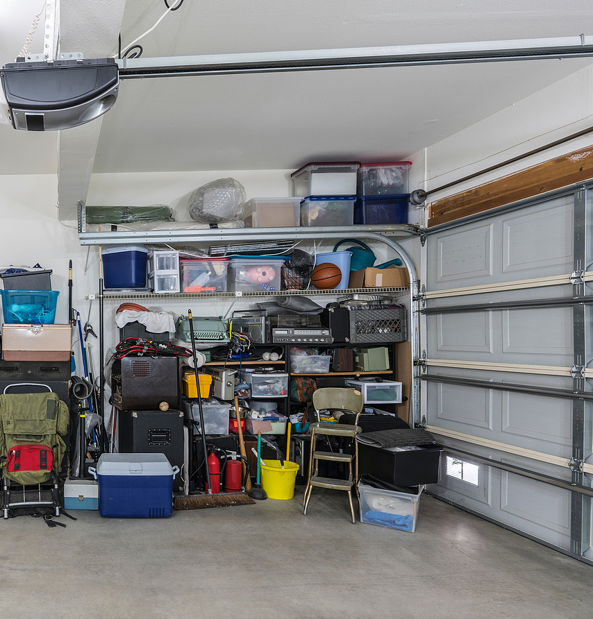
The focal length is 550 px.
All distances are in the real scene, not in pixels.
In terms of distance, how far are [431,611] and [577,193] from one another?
105 inches

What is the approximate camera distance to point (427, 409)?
16.6 feet

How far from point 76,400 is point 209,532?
182 cm

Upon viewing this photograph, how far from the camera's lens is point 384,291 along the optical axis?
5.46 meters

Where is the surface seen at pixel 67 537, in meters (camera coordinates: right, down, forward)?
(-1.59, 1.58, 3.86)

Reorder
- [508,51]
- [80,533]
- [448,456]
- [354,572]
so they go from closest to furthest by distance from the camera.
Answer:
[508,51], [354,572], [80,533], [448,456]

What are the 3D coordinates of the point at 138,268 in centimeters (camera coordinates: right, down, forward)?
(-150, -39, 526)

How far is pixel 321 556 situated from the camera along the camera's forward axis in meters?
3.58

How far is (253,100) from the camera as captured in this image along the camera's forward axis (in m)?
3.97

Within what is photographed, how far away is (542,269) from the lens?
3.85 metres

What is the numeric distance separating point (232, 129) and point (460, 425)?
3.11 m

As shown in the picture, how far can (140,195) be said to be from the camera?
19.0 feet

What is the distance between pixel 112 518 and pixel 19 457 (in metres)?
0.85

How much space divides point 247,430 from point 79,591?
8.03 feet

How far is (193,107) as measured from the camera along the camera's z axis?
13.4 feet

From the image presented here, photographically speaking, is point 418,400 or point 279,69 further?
point 418,400

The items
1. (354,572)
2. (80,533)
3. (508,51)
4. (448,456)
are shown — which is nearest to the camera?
(508,51)

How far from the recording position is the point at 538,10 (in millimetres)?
2892

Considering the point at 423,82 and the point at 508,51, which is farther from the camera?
the point at 423,82

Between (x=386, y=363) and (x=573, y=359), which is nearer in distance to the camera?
(x=573, y=359)

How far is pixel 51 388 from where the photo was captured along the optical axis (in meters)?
4.75

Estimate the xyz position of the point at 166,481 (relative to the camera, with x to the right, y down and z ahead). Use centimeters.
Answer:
(-99, 132, 426)

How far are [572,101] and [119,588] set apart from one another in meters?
4.07
